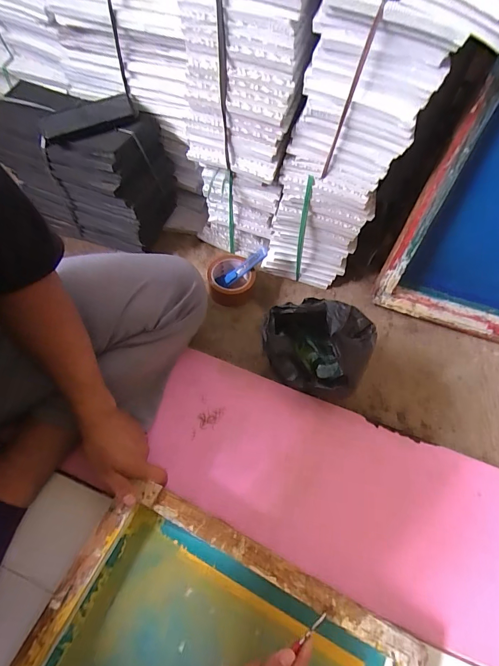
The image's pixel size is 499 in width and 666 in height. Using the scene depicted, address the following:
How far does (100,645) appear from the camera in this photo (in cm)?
45.5

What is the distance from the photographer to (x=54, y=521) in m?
0.53

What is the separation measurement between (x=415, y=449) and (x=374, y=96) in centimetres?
53.6

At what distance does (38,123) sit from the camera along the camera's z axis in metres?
0.58

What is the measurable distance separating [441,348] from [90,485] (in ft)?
2.26

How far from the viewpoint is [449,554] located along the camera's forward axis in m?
0.53

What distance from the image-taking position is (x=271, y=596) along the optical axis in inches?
19.14

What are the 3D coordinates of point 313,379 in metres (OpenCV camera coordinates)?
(0.106, 0.077, 0.579)

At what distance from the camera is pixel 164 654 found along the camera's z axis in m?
0.46

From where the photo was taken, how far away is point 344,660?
459mm

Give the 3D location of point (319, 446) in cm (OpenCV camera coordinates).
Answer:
(12.0, 19.3, 59.3)

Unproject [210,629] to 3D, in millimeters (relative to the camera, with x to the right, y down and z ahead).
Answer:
(-53, 402, 472)

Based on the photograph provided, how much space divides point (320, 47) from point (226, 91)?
5.29 inches

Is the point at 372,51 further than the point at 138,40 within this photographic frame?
No

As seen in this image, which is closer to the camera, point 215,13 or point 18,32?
point 215,13

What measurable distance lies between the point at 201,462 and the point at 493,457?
50.8cm

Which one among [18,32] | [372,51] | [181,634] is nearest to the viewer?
[372,51]

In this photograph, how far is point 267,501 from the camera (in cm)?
55.1

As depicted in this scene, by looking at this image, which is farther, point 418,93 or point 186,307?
point 186,307

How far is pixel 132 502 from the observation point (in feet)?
1.59

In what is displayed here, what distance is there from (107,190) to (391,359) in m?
0.61

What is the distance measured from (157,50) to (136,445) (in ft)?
1.98

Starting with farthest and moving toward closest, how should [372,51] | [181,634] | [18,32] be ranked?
[18,32] > [181,634] > [372,51]
